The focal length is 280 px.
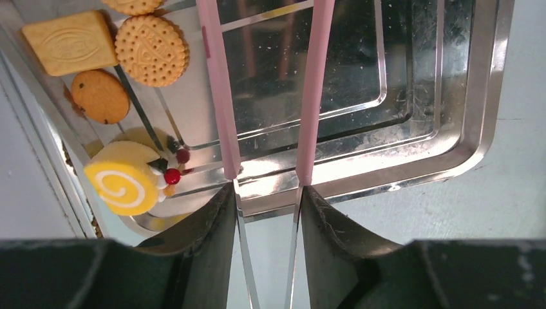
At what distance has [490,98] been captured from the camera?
0.22 metres

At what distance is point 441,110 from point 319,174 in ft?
0.39

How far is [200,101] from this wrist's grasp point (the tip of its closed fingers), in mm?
115

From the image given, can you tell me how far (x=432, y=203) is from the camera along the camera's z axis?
286 mm

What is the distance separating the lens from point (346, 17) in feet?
0.65

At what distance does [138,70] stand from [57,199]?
202 millimetres

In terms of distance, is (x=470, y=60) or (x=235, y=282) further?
(x=235, y=282)

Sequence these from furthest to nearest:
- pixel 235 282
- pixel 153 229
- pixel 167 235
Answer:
pixel 235 282
pixel 153 229
pixel 167 235

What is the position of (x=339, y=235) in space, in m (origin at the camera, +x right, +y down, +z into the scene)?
(0.018, 0.022, 0.078)

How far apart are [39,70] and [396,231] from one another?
0.36m

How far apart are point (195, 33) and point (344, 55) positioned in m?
0.11

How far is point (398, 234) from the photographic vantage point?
307mm

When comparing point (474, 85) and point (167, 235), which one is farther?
point (474, 85)

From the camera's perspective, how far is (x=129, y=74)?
213mm

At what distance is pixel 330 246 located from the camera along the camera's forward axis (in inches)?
2.73

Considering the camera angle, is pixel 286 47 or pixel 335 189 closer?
pixel 286 47

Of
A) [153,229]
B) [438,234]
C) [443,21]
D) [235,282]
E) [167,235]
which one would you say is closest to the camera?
[167,235]

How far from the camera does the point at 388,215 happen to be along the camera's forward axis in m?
0.29

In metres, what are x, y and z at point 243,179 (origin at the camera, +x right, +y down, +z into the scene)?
(-0.030, 0.023, 0.264)

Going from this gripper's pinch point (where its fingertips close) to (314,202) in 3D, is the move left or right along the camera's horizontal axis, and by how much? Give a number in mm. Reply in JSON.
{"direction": "right", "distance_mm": 18}

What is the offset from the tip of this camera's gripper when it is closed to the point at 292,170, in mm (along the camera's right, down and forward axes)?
(19, -3, 112)

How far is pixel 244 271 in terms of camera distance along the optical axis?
0.33 m

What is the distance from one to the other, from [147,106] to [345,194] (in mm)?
192

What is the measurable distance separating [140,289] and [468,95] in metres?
0.27

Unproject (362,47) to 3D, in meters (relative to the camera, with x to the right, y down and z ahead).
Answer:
(0.066, -0.082, 0.210)

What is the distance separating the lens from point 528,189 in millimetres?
281

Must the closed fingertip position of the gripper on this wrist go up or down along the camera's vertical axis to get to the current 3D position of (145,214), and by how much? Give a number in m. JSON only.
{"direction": "down", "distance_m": 0.042}
